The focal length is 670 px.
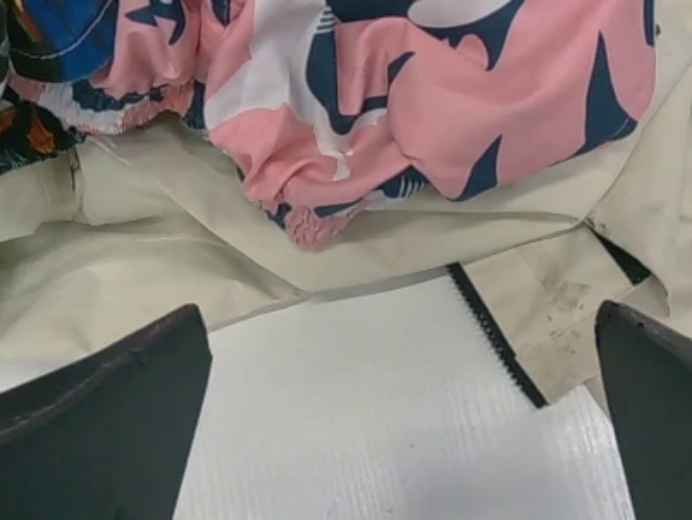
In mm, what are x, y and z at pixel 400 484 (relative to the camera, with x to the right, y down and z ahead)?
(24, 98, 295)

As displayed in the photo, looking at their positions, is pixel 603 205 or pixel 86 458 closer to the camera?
pixel 86 458

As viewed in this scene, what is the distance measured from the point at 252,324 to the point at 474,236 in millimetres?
116

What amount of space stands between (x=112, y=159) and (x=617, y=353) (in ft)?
0.836

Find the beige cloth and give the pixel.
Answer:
[200,231]

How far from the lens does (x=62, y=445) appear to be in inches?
3.62

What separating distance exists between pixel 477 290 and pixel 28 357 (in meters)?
0.219

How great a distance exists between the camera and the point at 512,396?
0.968 ft

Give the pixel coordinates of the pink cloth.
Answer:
[424, 26]

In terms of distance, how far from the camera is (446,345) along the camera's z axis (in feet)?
1.013

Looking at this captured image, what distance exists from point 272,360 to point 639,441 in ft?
0.738

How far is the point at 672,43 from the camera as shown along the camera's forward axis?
299mm

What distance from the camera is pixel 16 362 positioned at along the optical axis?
1.172 feet

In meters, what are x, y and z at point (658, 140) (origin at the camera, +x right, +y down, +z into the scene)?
(0.141, -0.054, 0.289)

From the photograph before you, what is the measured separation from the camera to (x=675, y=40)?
0.987 feet

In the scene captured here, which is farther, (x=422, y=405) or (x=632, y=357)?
(x=422, y=405)

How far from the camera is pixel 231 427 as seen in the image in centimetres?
32.1

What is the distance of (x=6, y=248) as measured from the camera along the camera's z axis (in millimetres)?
358
